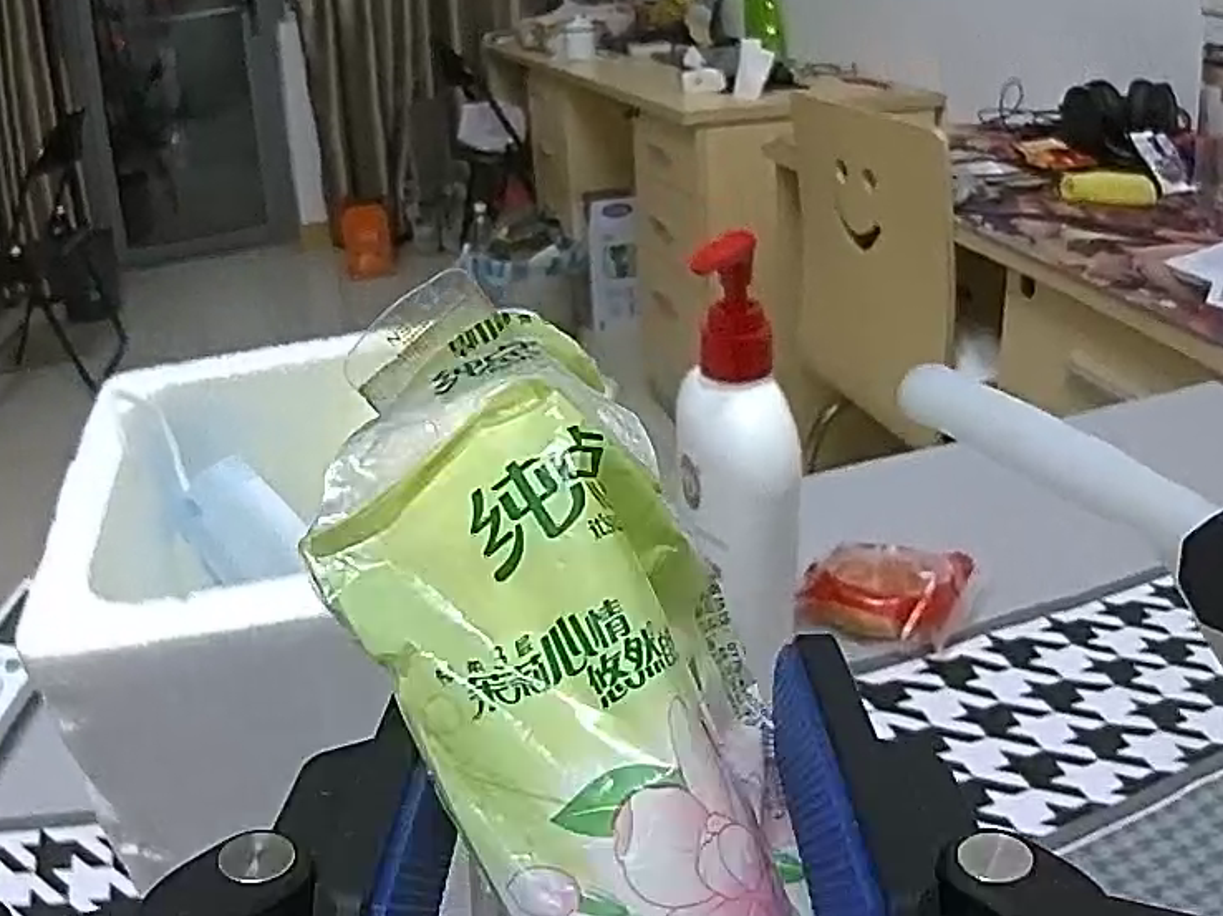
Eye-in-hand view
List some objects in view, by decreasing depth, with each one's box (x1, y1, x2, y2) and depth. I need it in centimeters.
white foam box: [585, 194, 640, 330], 270.7 cm
black headphones: [1056, 80, 1188, 169], 130.4 cm
wooden chair: [792, 94, 955, 444], 123.8 cm
red snack package: [797, 543, 976, 649], 46.2 cm
white pump bottle: [676, 229, 802, 696], 37.2 cm
white foam box: [15, 338, 389, 889], 23.4 cm

